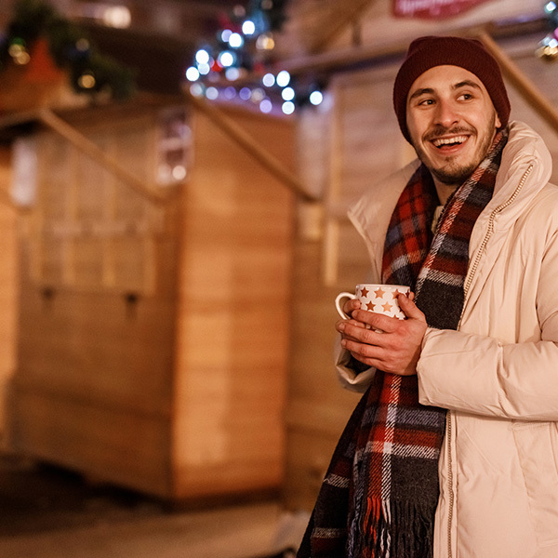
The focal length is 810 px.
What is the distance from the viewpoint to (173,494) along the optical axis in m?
4.57

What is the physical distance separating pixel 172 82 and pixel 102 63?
273 centimetres

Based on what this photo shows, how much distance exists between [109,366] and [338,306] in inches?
147

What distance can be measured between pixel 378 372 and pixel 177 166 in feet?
10.7

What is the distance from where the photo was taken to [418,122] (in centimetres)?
167

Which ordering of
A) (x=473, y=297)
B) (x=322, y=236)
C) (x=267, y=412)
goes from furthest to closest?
(x=267, y=412), (x=322, y=236), (x=473, y=297)

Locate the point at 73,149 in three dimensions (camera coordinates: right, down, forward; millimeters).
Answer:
(-1389, -875, 5438)

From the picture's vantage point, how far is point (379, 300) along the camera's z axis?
4.96 ft

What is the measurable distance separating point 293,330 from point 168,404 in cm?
90

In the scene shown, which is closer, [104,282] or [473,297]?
[473,297]

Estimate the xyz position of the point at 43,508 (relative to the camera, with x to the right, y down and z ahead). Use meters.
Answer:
(-1.36, 1.33, 4.66)

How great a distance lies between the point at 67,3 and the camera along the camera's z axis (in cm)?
655

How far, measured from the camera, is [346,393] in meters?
3.95

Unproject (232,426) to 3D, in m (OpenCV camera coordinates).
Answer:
(-0.27, 0.87, 4.77)

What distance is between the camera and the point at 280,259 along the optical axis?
4.93 metres

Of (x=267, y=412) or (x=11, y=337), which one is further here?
(x=11, y=337)

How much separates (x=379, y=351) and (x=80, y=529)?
129 inches

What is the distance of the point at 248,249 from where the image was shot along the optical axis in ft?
15.7

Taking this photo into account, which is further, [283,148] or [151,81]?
[151,81]

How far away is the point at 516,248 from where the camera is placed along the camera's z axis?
1448 mm

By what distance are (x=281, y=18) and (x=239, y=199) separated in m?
1.22

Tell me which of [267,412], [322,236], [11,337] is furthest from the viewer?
[11,337]

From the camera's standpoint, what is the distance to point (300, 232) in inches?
166
